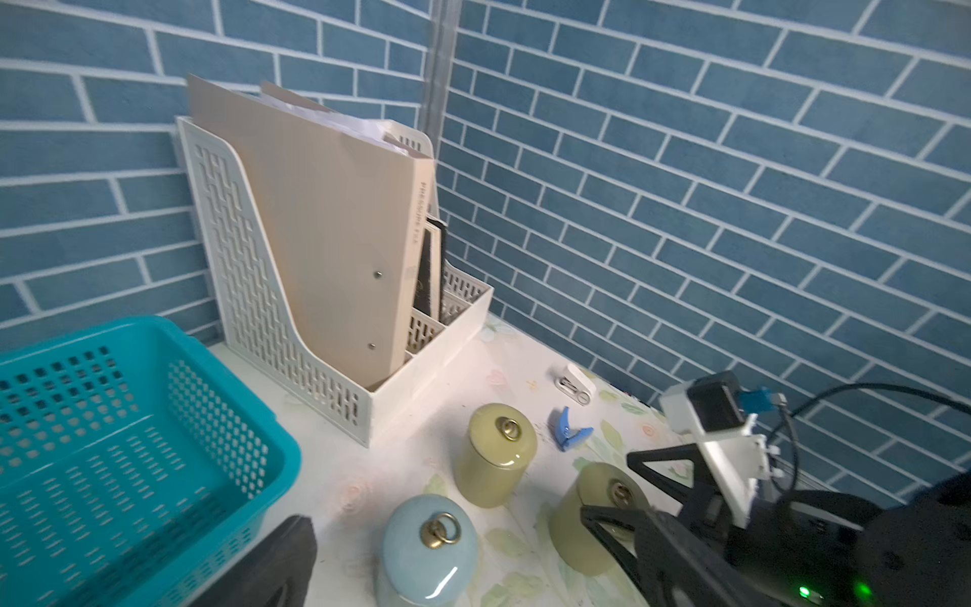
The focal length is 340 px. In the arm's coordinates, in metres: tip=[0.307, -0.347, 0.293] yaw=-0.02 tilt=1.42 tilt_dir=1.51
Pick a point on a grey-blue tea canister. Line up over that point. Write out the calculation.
Grey-blue tea canister: at (430, 545)
Spot straight below the gripper: below the image
Offset right in the image ≈ 0.012 m
Offset up in the image ≈ 0.076 m
Image right, in the arm's axes = (cos(yaw), sin(yaw)) = (cos(-0.02), sin(-0.02)) = (1.000, -0.020)
Image up, in the arm's axes = (-sin(yaw), cos(yaw)) = (0.020, 1.000)
Move = offset right * image right + offset up * image up = 0.012 * (1.000, -0.020) + 0.076 * (0.020, 1.000) = (0.014, 0.076) m
New position = tip + move = (0.307, -0.347) + (0.014, 0.076) = (0.321, -0.271) m
Length of the move = sqrt(0.014^2 + 0.076^2) = 0.077 m
Lined up to begin with (within 0.02 m)? 0.077 >= 0.02, so no
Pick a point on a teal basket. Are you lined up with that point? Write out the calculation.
Teal basket: at (149, 460)
Spot straight below the gripper: below the image
Offset right in the image ≈ -0.274 m
Offset up in the image ≈ 0.164 m
Image right, in the arm's axes = (cos(yaw), sin(yaw)) = (cos(-0.02), sin(-0.02)) = (1.000, -0.020)
Image up, in the arm's axes = (-sin(yaw), cos(yaw)) = (0.020, 1.000)
Move = offset right * image right + offset up * image up = -0.274 * (1.000, -0.020) + 0.164 * (0.020, 1.000) = (-0.271, 0.169) m
New position = tip + move = (0.307, -0.347) + (-0.271, 0.169) = (0.036, -0.178) m
Length of the move = sqrt((-0.271)^2 + 0.169^2) = 0.319 m
Lined up (within 0.02 m)? 0.319 >= 0.02, so no
